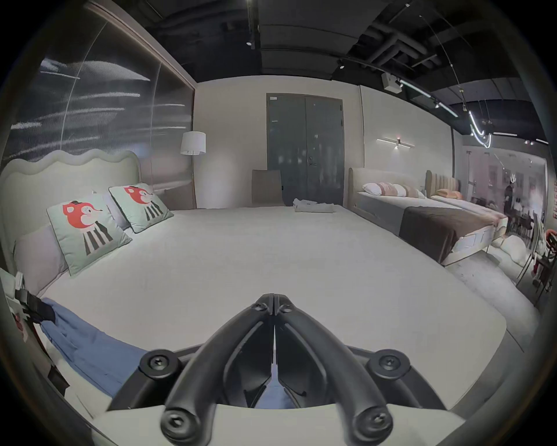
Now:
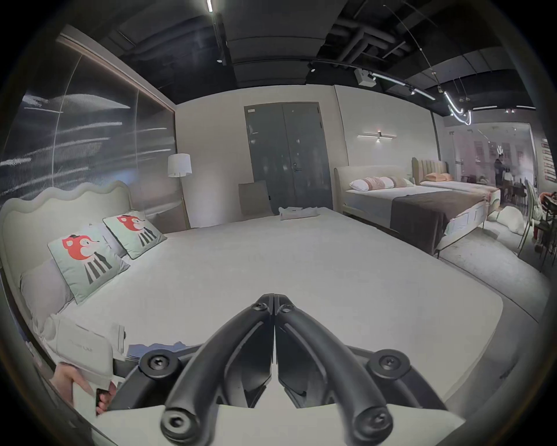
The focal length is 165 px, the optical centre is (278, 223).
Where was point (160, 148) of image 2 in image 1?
[176, 125]
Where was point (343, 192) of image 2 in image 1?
[355, 193]
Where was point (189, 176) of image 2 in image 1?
[202, 156]
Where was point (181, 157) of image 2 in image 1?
[196, 135]
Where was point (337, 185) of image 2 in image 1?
[350, 185]
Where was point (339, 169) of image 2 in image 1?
[354, 170]
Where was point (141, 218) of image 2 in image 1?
[149, 192]
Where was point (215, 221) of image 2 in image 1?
[224, 205]
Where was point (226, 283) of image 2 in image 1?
[238, 271]
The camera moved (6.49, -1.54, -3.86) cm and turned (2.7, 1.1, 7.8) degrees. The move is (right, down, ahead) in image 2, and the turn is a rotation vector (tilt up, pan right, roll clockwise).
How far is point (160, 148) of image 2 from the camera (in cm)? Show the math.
Same point in image 1: (176, 125)
Lens distortion: too large to triangulate
Depth by eye ≈ 202.2 cm
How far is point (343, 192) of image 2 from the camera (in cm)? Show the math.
Same point in image 1: (355, 193)
Lens distortion: too large to triangulate
Depth by eye ≈ 288.0 cm
